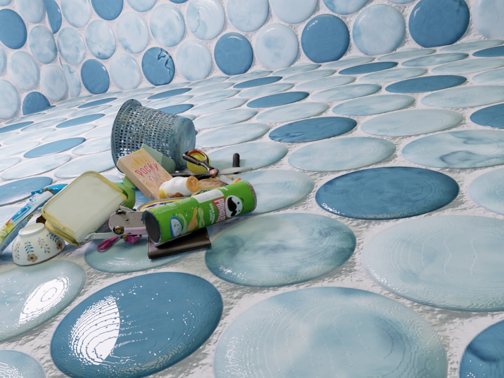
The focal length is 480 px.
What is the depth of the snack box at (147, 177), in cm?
117.9
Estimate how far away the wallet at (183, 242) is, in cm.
95.0
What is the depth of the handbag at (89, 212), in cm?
104.1
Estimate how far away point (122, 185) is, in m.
1.12
